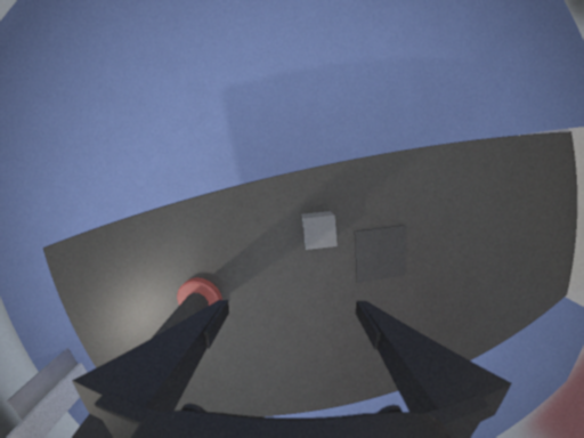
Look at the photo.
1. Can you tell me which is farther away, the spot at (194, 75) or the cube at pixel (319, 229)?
spot at (194, 75)
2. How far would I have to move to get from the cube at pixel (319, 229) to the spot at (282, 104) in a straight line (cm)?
105.1
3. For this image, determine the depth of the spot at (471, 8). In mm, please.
1028
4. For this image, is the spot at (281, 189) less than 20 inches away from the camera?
Yes
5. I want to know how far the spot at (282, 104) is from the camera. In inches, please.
47.5
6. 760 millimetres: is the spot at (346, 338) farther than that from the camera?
No
